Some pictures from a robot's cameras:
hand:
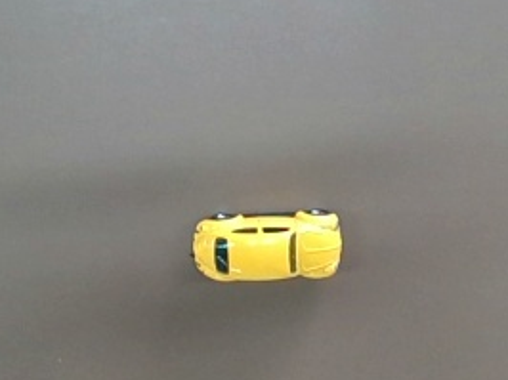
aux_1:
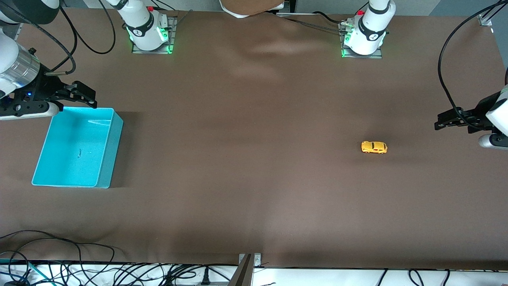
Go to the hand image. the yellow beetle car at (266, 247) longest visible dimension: 10.7 cm
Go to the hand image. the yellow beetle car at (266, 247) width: 4.5 cm
